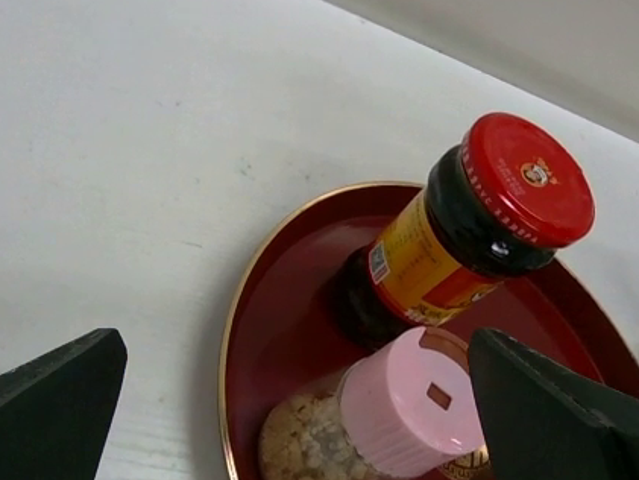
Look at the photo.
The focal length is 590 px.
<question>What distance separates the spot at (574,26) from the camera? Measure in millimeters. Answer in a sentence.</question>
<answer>Along the camera's viewing axis, the spot at (574,26) is 562 mm out.</answer>
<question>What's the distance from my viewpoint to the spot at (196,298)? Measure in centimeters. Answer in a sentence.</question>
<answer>Looking through the camera, the spot at (196,298) is about 30.5 cm away.</answer>
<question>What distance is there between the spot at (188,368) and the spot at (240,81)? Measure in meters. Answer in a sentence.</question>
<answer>distance from the spot at (188,368) to the spot at (240,81) is roughly 0.211 m</answer>
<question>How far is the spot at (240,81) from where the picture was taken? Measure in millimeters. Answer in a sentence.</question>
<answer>The spot at (240,81) lies at roughly 409 mm from the camera.</answer>
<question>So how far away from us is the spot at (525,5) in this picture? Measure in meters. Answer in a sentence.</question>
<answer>The spot at (525,5) lies at roughly 0.547 m from the camera.</answer>
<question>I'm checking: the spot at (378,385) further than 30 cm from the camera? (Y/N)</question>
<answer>N</answer>
